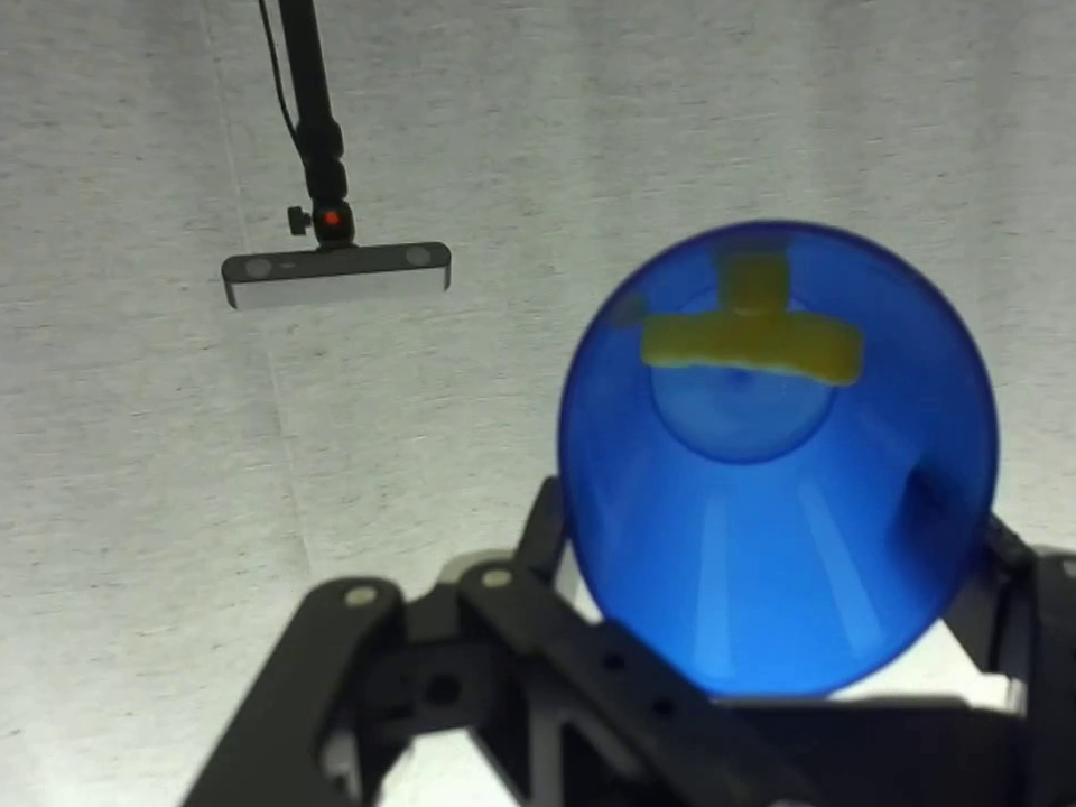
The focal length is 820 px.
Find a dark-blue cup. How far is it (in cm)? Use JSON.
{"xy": [759, 584], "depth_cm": 15.5}
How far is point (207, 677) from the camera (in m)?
1.143
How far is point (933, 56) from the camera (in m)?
1.211
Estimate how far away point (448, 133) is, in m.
1.101
